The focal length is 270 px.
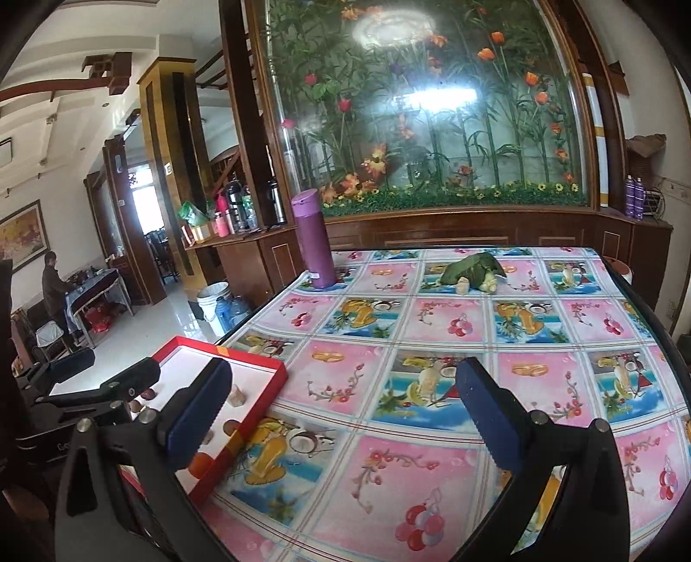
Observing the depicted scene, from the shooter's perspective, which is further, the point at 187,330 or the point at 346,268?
the point at 187,330

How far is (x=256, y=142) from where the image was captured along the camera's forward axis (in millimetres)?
1528

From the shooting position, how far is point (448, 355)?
33.3cm

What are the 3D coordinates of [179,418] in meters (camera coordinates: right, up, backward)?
(-0.052, -0.043, -0.065)

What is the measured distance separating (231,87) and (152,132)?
1.01m

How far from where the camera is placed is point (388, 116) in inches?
46.17

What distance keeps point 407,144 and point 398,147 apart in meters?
0.05

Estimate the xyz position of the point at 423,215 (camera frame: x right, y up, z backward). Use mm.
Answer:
(412, 354, -1273)

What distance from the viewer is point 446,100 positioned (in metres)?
1.03

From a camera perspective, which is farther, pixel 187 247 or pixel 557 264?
pixel 187 247

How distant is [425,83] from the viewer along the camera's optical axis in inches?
39.82

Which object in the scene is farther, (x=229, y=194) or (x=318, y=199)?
(x=229, y=194)

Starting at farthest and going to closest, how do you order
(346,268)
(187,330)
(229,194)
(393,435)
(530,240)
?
1. (187,330)
2. (229,194)
3. (530,240)
4. (346,268)
5. (393,435)

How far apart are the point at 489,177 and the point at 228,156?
5423 millimetres

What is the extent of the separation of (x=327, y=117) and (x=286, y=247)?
32.70 inches

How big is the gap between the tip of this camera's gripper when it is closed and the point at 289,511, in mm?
187

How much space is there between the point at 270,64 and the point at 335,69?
0.48 metres

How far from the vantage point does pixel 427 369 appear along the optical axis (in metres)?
0.32

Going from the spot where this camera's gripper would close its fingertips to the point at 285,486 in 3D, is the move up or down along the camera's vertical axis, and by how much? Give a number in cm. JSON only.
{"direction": "down", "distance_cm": 16.3}

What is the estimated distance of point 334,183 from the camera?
1.46 metres

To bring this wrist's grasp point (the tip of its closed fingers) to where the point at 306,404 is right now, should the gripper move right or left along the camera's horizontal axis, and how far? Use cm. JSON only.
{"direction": "left", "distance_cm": 4.6}

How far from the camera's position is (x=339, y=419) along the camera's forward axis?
0.28m

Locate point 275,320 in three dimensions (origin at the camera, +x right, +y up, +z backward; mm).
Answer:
(-134, -71, -519)

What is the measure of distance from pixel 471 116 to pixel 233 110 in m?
1.44

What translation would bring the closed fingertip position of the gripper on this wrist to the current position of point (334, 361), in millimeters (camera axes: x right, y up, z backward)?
(-12, -74, -247)

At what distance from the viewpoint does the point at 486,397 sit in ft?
0.26

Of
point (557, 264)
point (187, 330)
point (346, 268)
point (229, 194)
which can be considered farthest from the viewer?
point (187, 330)
